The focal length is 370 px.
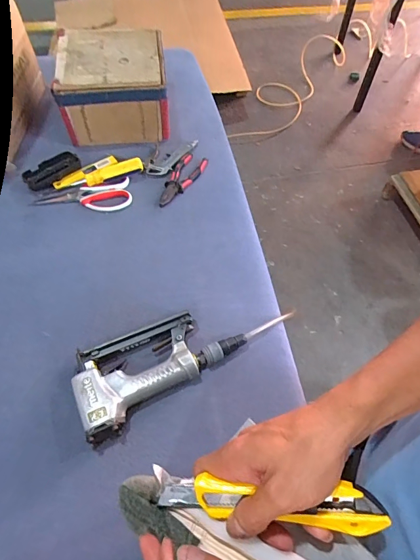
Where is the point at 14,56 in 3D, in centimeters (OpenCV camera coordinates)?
(-39.1, -44.7, 73.5)

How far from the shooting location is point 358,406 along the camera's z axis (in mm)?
262

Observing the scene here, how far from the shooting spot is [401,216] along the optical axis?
1.685 metres

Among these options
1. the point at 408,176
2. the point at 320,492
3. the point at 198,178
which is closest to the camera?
the point at 320,492

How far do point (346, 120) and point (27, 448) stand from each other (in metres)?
2.257

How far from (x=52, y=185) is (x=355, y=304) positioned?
1187 mm

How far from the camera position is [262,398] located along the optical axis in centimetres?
53.8

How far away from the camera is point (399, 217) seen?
1.692 meters

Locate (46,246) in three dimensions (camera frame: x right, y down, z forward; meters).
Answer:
(-0.292, -0.060, 0.659)

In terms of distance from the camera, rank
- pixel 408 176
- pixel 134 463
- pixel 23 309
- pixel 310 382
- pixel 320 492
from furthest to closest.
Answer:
pixel 408 176 → pixel 310 382 → pixel 23 309 → pixel 134 463 → pixel 320 492

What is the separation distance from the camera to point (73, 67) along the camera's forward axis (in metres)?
0.725

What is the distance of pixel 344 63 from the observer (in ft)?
7.838

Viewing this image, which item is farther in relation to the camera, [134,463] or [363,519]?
[134,463]

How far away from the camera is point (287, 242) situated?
1621 millimetres

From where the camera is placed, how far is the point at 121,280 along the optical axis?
62.3 cm

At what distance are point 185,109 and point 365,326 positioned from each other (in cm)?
104.4

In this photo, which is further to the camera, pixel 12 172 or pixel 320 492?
pixel 12 172

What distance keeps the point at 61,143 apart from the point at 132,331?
1.592 ft

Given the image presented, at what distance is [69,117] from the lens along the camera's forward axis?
732mm

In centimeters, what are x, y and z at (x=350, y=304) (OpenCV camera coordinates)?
(55.9, 9.8, 146.4)

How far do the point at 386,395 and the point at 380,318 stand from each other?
130.3 centimetres

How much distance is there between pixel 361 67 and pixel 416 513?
2.656 metres
